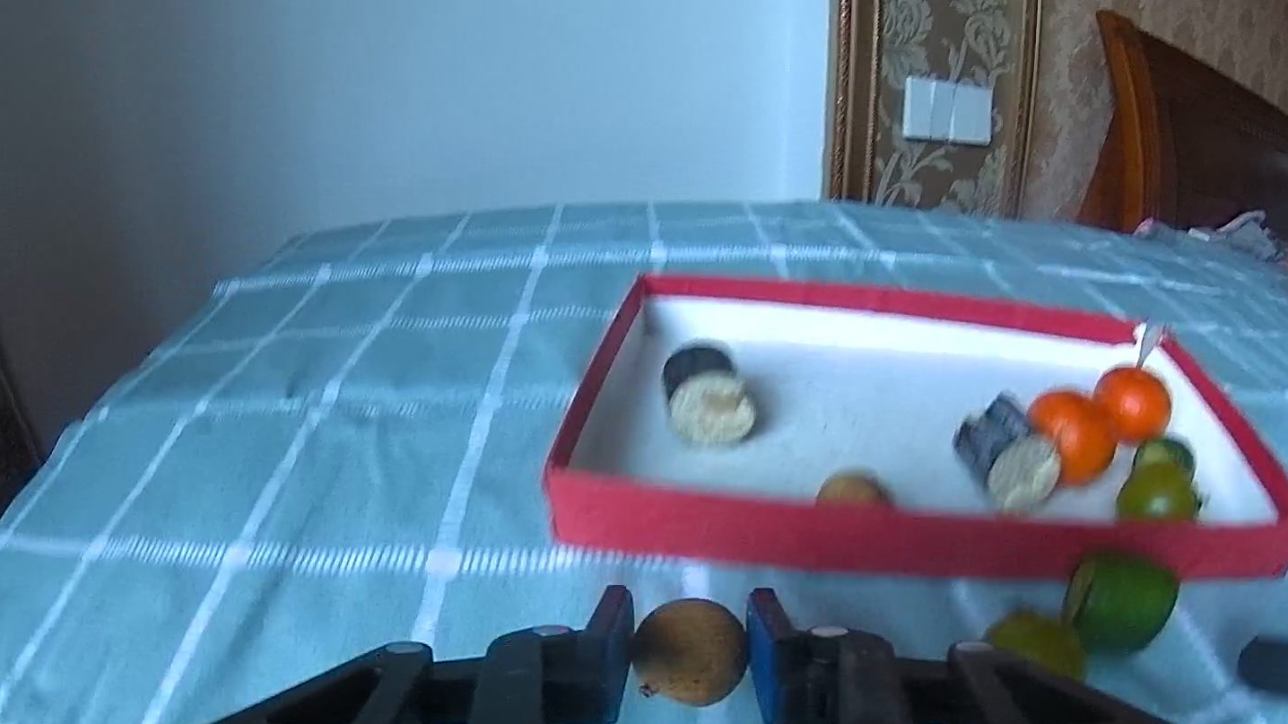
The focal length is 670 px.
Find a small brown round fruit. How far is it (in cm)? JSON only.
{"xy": [858, 488], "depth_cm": 21.6}
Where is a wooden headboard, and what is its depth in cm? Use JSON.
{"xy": [1197, 152], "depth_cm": 104.1}
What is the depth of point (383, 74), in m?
0.655
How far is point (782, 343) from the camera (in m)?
0.364
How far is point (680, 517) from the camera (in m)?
0.212
